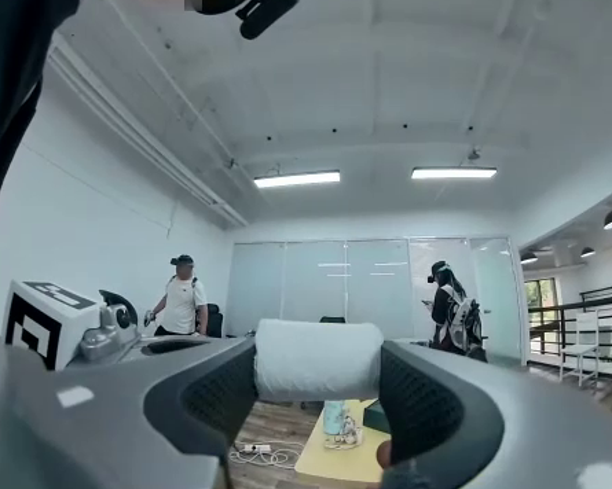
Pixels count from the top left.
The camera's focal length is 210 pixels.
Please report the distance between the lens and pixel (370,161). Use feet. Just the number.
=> 10.2
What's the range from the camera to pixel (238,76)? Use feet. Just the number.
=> 6.5
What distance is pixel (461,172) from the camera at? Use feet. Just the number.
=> 6.6
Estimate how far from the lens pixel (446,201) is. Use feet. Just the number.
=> 10.2
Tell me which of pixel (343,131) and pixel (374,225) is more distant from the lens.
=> pixel (374,225)
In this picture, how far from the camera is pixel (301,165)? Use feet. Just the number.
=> 11.1
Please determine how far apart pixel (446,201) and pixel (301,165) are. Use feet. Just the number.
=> 8.5
